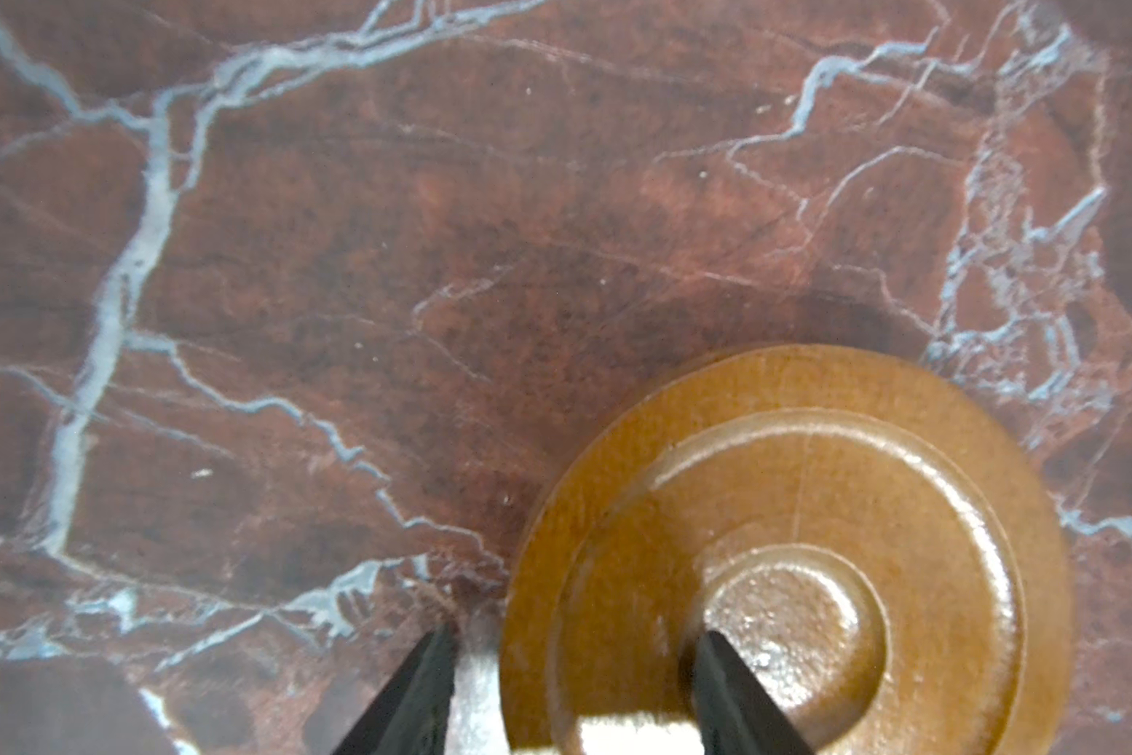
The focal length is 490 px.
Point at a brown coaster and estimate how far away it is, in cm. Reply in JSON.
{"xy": [804, 503], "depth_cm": 8.9}
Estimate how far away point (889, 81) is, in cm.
9.2
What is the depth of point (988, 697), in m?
0.093
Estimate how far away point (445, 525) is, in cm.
9.7
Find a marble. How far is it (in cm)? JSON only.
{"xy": [314, 218], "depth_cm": 9.0}
